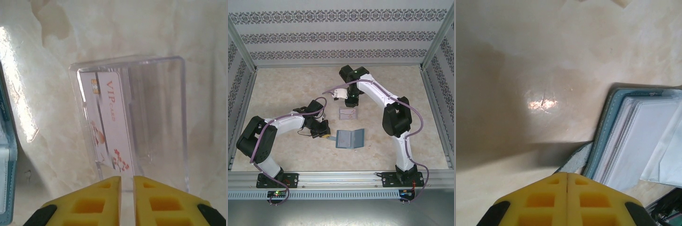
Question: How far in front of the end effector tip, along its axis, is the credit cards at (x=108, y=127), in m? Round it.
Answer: 0.06 metres

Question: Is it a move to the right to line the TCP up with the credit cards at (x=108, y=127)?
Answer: no

